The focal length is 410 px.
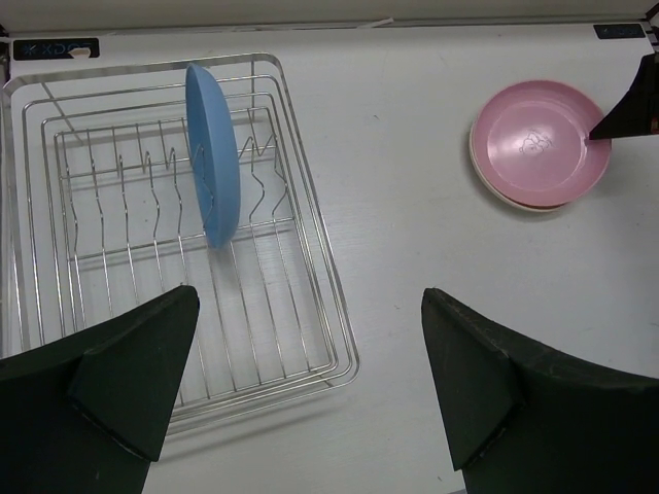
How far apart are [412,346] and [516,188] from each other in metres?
0.299

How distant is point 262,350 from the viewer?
0.505 m

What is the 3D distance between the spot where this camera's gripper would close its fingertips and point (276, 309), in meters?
0.380

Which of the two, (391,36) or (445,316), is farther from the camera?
(391,36)

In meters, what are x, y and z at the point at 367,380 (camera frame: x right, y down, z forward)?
(0.058, 0.165, 0.516)

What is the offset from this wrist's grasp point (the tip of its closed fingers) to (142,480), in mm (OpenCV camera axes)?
(-44, 46, -40)

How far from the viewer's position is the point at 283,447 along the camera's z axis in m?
0.479

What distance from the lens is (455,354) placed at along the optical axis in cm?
10.9

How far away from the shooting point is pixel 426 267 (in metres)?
0.571

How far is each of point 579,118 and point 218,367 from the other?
0.665m

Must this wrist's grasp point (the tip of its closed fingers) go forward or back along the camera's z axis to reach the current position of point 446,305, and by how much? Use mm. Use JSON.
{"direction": "back", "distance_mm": 29}

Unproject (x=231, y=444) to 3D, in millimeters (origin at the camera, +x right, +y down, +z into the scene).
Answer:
(-106, 227, 471)

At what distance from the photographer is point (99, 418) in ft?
0.286

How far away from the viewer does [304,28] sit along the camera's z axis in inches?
25.65

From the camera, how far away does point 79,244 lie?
1.653 ft

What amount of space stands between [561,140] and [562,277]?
0.228 metres

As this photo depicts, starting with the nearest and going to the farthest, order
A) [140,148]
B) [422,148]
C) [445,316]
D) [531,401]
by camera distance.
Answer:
1. [531,401]
2. [445,316]
3. [140,148]
4. [422,148]

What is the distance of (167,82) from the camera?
1.916 feet

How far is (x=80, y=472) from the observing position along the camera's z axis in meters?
0.082

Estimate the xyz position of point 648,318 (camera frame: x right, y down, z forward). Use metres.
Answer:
(0.494, 0.102, 0.604)

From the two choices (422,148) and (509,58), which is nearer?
(422,148)

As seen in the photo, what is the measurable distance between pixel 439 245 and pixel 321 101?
28.1 cm

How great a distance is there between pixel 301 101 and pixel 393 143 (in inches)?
6.10

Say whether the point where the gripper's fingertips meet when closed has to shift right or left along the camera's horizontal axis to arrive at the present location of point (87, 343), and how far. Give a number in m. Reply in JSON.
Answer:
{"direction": "left", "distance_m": 0.048}

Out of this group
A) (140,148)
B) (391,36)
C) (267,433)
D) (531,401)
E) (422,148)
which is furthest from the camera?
(391,36)

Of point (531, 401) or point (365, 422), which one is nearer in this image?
point (531, 401)

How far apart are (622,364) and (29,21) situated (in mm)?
979
